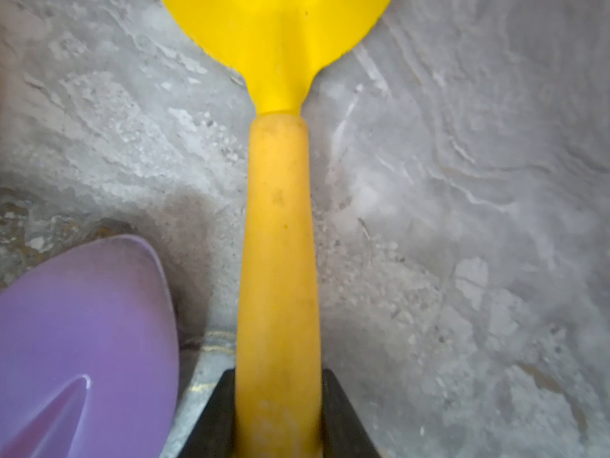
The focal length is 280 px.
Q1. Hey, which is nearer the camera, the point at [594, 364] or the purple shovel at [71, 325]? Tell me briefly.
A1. That's the purple shovel at [71, 325].

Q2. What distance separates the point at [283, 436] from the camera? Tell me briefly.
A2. Estimated at 6.8 cm.

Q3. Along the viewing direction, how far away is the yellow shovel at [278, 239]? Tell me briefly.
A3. It's 7.6 cm away.

